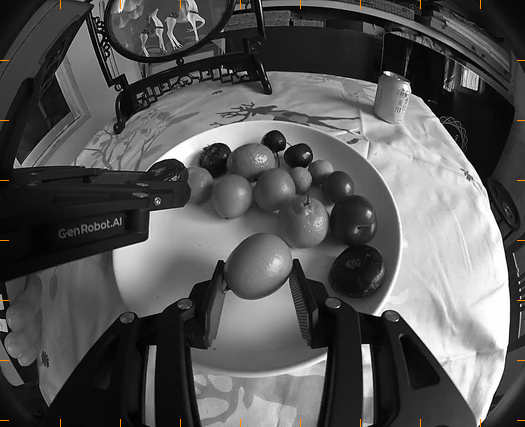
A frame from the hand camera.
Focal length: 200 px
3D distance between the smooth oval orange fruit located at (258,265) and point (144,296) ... 105 millimetres
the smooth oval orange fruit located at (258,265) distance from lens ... 100 millimetres
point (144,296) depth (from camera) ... 133 millimetres
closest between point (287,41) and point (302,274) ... point (302,274)
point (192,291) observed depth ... 90 millimetres
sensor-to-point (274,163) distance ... 185 millimetres
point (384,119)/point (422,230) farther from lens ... point (384,119)
